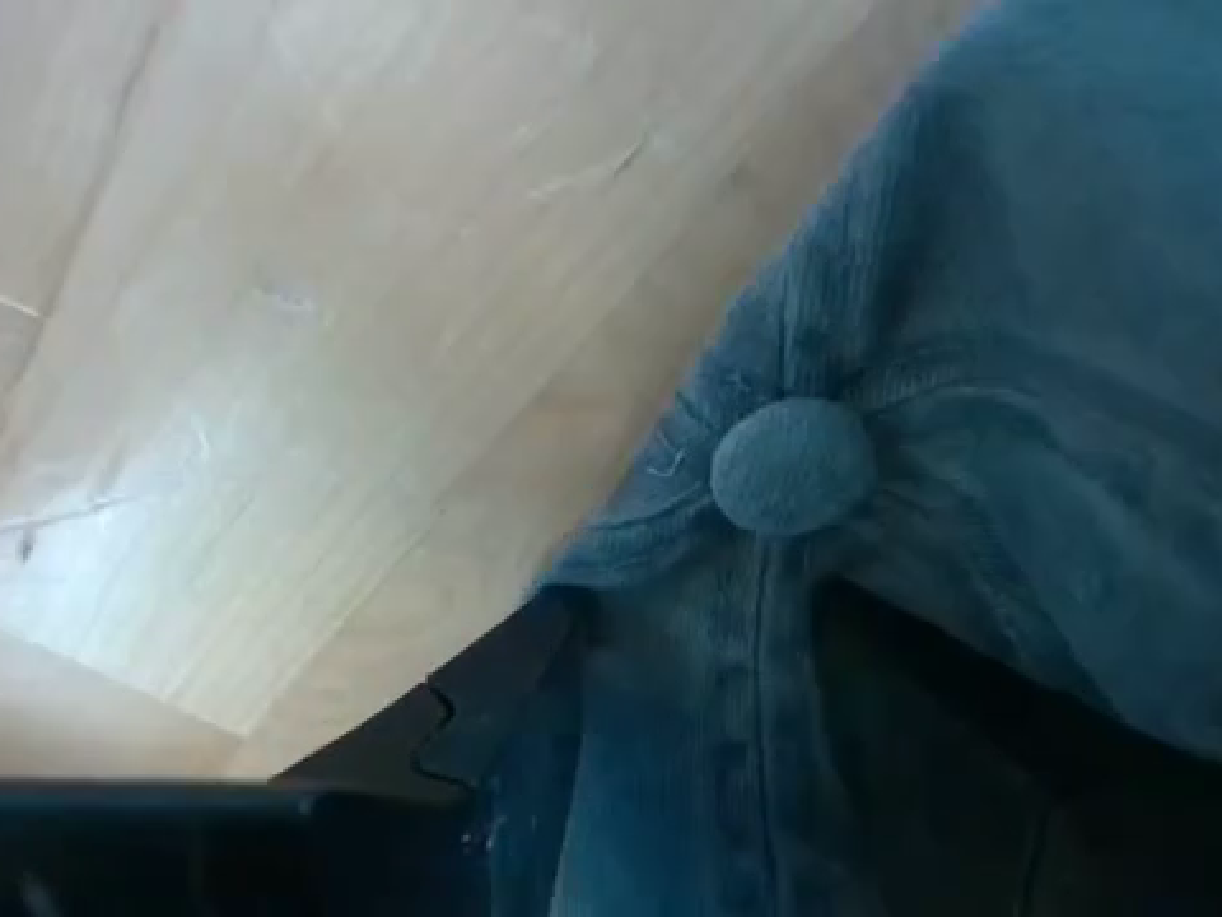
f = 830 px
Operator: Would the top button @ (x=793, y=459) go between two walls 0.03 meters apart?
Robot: Yes
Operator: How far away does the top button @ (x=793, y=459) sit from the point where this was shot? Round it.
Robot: 9 centimeters
